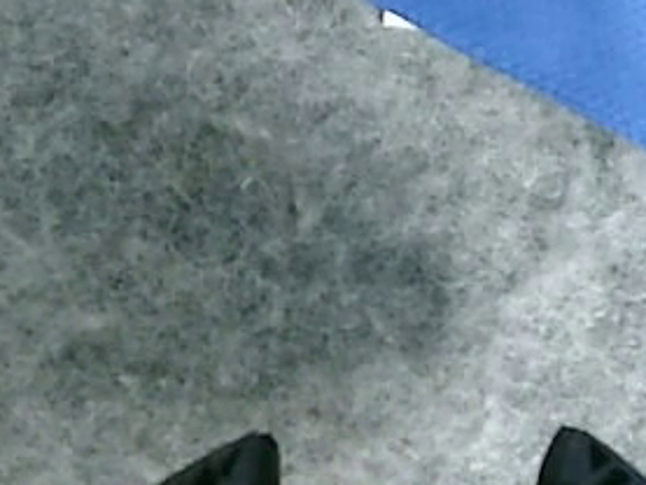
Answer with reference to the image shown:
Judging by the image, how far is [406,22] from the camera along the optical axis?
15.7 cm

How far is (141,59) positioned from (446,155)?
4.8cm

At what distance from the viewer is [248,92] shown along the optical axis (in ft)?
0.529

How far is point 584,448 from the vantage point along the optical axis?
12.2 cm

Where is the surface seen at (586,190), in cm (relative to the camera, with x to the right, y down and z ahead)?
(4.0, -0.8, 15.9)

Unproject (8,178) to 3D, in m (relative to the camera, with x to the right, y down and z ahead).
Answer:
(-0.047, -0.009, 0.160)

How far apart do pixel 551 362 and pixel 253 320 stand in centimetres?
4.5

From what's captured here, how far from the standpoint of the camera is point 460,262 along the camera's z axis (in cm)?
15.8

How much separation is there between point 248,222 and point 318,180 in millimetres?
12

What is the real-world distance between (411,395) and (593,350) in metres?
0.028

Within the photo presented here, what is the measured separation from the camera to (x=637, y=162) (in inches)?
6.28

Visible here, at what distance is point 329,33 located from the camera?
16.2 cm

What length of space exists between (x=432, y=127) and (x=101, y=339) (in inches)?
2.31

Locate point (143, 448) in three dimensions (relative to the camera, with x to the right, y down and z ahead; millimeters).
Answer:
(-26, 30, 155)

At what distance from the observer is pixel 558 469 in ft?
0.391

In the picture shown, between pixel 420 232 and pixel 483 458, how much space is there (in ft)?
0.114

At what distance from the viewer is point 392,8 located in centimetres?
15.6

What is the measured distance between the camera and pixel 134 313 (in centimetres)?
15.8
